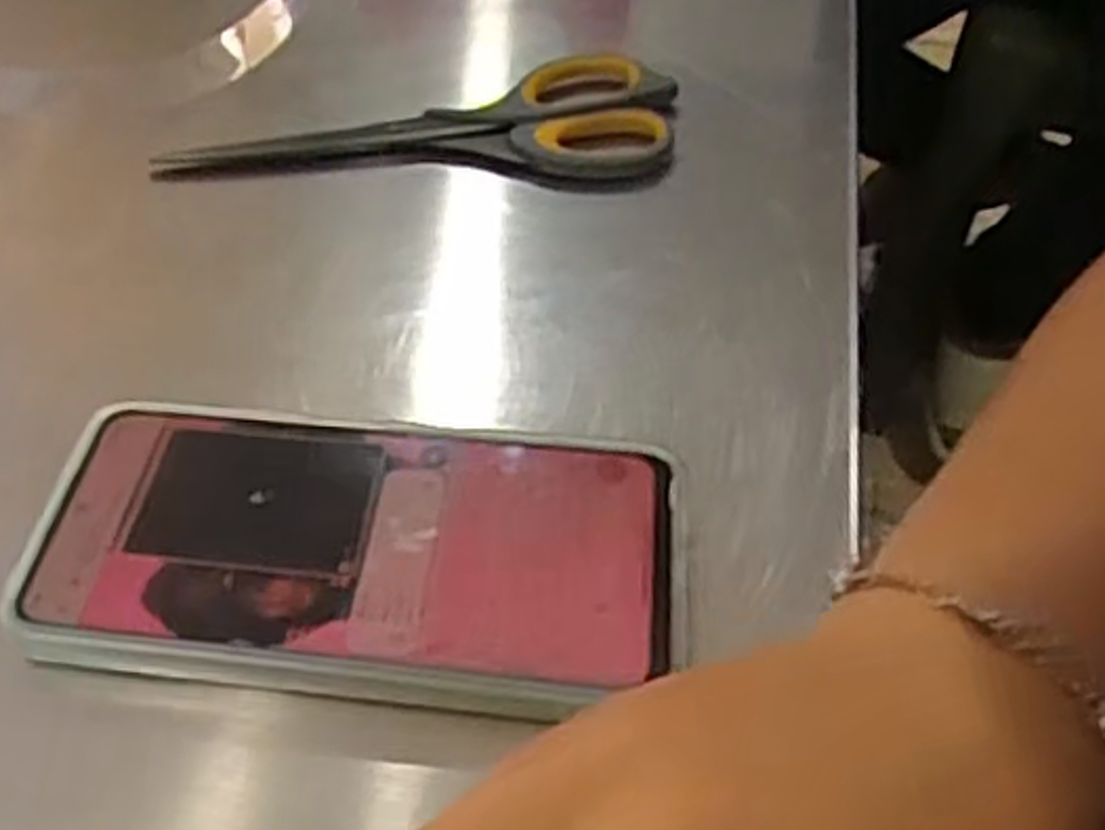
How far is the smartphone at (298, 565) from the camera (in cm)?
30.6
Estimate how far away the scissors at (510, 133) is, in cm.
46.6
